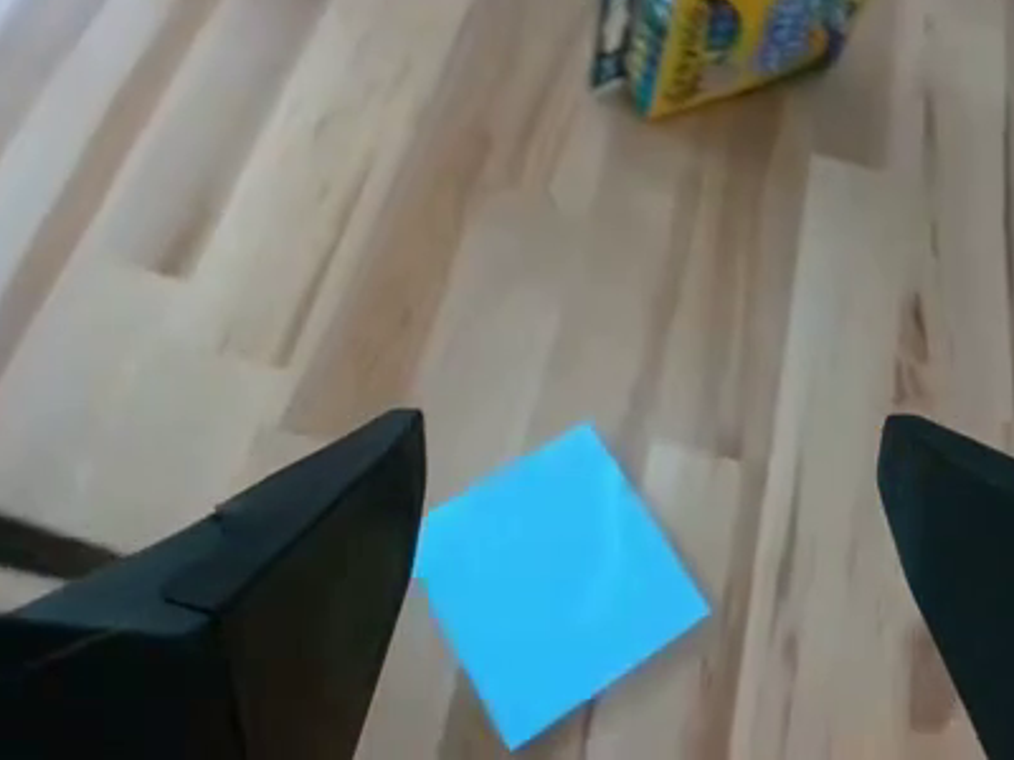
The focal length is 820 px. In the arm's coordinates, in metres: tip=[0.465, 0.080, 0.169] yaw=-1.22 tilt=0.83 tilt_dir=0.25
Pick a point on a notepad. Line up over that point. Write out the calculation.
Notepad: pixel (561, 576)
Going straight down, the gripper lands at: (575, 616)
Error right in the picture ≈ -0.004 m
Error up in the picture ≈ 0.012 m
Picture right, in the arm's axes = (cos(yaw), sin(yaw)) = (cos(-1.22), sin(-1.22)) = (0.344, -0.939)
Picture up, in the arm's axes = (-sin(yaw), cos(yaw)) = (0.939, 0.344)
Move = error right × picture right + error up × picture up = -0.004 × (0.344, -0.939) + 0.012 × (0.939, 0.344) = (0.010, 0.008) m
Goal = tip + move = (0.465, 0.080) + (0.010, 0.008) = (0.475, 0.088) m
Length of the move = √(0.010² + 0.008²) = 0.013 m
Lined up before the move (within 0.02 m)? 0.013 < 0.02, so yes
